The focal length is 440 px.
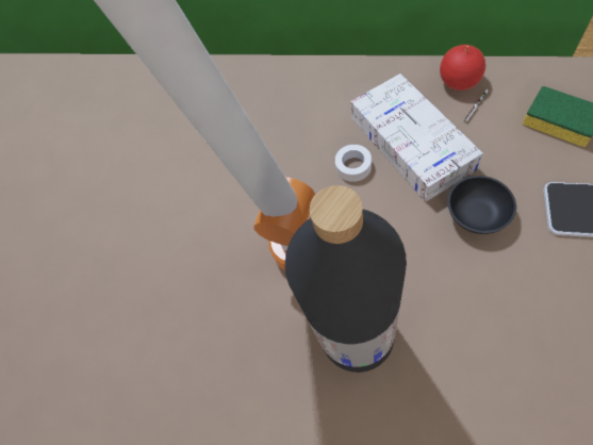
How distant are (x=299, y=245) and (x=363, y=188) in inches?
13.08

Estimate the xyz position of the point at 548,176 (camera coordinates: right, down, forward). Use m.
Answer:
(0.336, -0.062, 0.573)

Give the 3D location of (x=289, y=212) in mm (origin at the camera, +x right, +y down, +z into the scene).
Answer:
(-8, -11, 460)

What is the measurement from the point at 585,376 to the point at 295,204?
359 mm

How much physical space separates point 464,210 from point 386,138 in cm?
13.9

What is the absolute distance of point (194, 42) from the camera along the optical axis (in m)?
0.30

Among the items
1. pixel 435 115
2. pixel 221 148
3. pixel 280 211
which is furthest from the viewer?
pixel 435 115

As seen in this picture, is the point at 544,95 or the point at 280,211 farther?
the point at 544,95

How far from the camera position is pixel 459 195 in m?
0.57

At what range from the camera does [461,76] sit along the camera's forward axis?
618mm

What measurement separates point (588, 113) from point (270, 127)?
44.5 centimetres

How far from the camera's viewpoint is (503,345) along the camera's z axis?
0.49m

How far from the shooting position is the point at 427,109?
603 millimetres

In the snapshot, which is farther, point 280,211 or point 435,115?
point 435,115

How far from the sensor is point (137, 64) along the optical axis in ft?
2.62

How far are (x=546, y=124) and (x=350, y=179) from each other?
27.7 centimetres

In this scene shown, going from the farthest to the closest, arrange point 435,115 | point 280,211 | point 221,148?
point 435,115 → point 280,211 → point 221,148

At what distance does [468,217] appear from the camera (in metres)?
0.56

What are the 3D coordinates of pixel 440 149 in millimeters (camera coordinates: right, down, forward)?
(189, -96, 571)

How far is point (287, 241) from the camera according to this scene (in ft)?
1.59

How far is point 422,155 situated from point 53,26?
41.04 inches

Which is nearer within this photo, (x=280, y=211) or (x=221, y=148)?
(x=221, y=148)

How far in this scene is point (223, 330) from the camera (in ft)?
1.81
